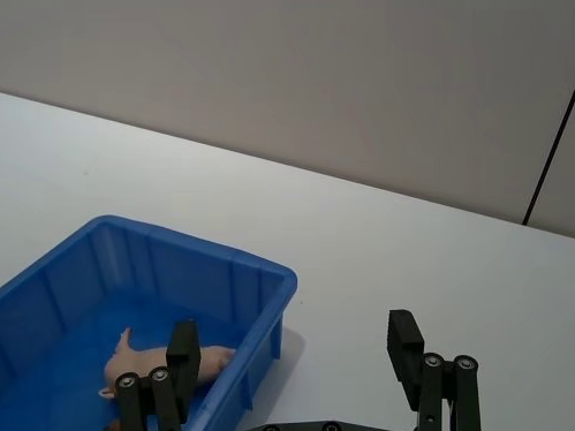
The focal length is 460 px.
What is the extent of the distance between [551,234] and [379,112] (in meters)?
0.222

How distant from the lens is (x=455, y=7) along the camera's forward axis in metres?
0.422

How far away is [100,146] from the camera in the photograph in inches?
24.47

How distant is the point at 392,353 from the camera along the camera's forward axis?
16.9cm

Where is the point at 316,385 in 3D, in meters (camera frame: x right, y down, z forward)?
(0.021, 0.124, 0.330)

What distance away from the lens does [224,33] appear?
54.0 cm

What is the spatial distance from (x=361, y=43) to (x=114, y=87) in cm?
38.1

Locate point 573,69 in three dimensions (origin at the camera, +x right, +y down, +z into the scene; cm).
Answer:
(25.5, -13.0, 40.5)

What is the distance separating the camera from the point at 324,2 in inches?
18.59

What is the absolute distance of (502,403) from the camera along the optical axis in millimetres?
319

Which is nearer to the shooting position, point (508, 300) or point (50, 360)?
point (50, 360)

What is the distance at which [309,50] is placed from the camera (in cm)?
50.6

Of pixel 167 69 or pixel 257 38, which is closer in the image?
pixel 257 38

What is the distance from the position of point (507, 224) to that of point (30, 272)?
45.5 cm

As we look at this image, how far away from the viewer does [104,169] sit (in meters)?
0.574

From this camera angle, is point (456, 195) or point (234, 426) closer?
point (234, 426)

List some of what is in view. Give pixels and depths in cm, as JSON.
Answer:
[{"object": "pig", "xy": [138, 363], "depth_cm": 30.0}, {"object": "box", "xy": [203, 248], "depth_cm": 34.1}]

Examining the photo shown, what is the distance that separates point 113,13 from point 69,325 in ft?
1.425
